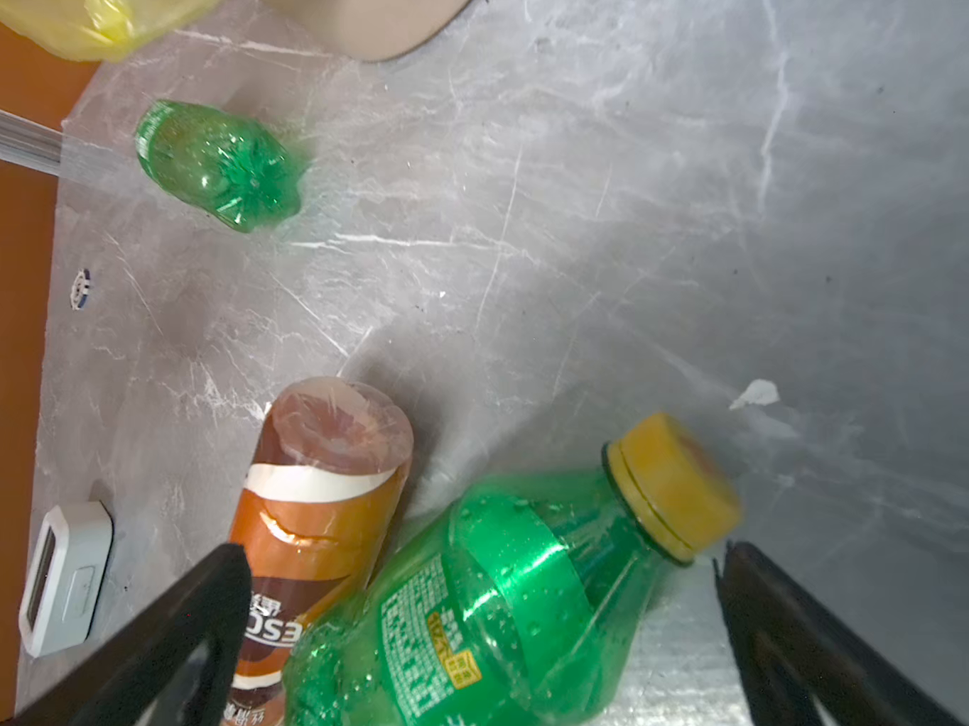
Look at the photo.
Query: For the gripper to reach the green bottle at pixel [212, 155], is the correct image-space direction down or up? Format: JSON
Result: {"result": "up"}
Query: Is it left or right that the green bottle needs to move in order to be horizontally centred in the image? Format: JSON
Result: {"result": "right"}
